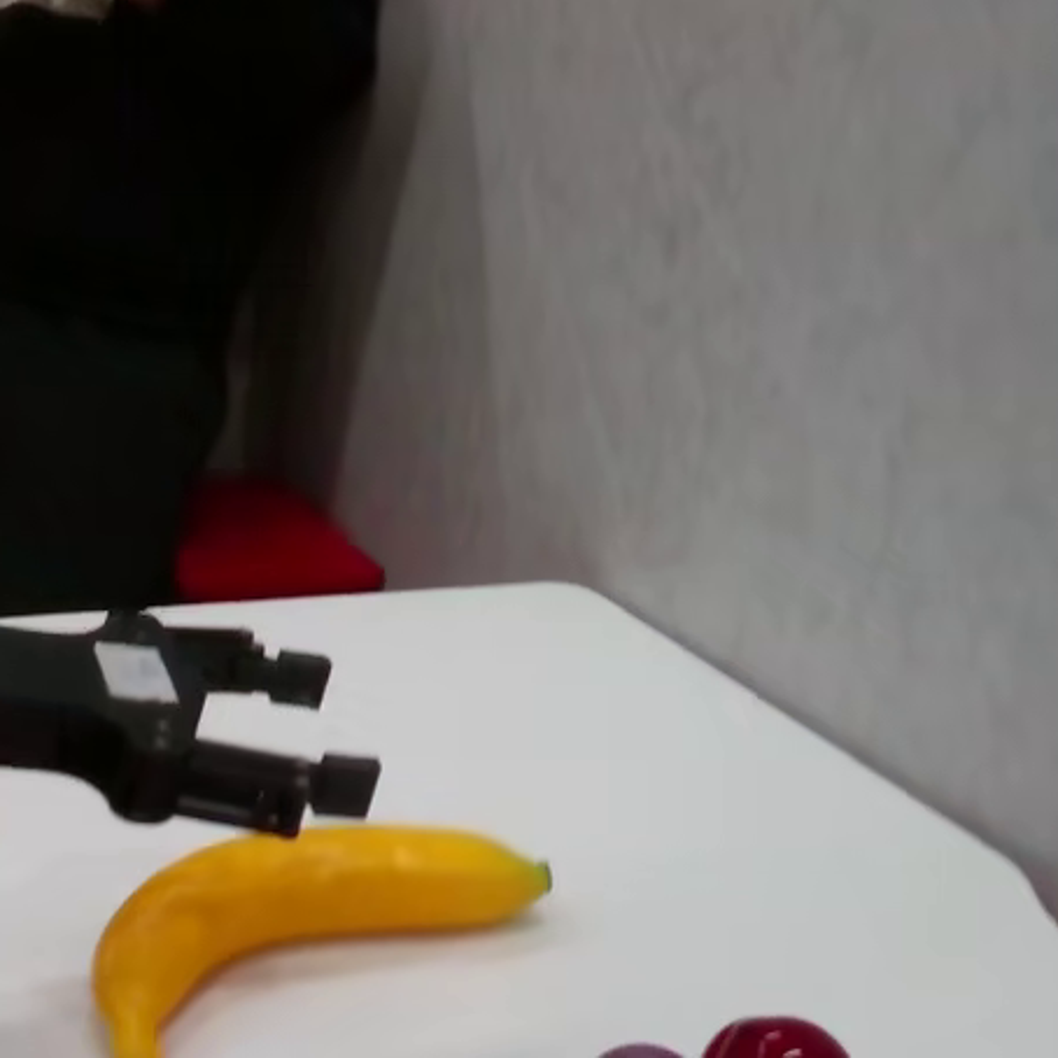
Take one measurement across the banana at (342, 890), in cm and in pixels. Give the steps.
Actual size ≈ 16.3 cm
Edge pixels: (93, 987), (480, 838)
Apparent size = √((480 - 93)² + (987 - 838)²) = 415 px
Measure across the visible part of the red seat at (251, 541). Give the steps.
Actual size ≈ 16.8 cm
Edge pixels: (182, 541), (348, 541)
Apparent size = 348 - 182 = 166 px
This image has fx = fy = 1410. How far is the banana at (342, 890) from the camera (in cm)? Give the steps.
Depth = focal length · actual size / apparent size = 1410 · 16.3 / 415 = 55.4 cm
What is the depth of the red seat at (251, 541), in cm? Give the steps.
Depth = focal length · actual size / apparent size = 1410 · 16.8 / 166 = 142.7 cm
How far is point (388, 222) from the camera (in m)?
1.29
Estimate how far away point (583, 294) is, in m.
0.99
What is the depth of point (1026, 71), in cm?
65.6
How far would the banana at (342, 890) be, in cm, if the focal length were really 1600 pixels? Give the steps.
Depth = focal length · actual size / apparent size = 1600 · 16.3 / 415 = 62.8 cm
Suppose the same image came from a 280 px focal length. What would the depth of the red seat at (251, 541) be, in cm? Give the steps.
Depth = focal length · actual size / apparent size = 280 · 16.8 / 166 = 28.3 cm
